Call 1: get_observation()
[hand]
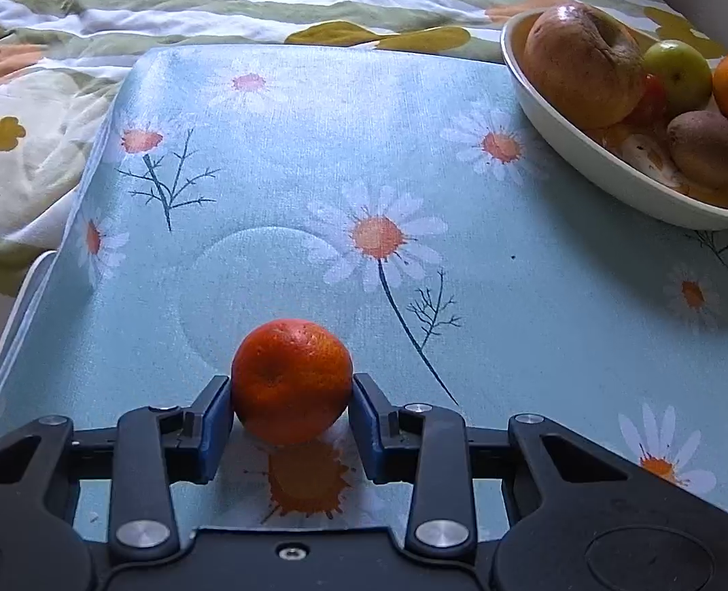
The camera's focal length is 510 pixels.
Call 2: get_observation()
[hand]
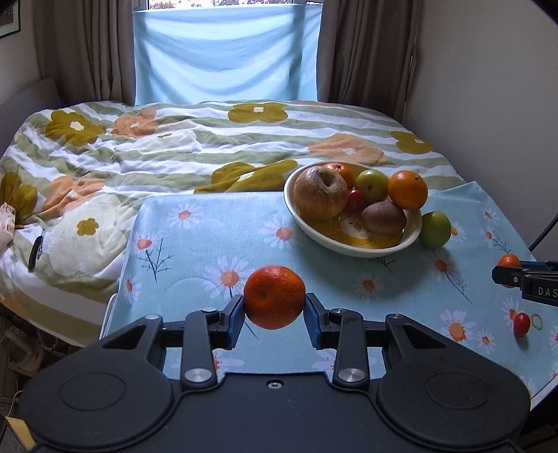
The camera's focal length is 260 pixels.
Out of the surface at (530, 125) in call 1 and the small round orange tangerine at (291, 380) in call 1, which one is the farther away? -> The surface at (530, 125) in call 1
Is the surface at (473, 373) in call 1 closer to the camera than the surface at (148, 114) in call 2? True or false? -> True
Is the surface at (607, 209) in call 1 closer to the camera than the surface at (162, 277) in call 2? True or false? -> True
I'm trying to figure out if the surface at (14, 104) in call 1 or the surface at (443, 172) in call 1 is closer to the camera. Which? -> The surface at (443, 172) in call 1
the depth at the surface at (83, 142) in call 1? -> 0.490 m
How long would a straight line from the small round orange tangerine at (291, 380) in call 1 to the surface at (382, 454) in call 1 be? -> 0.040 m
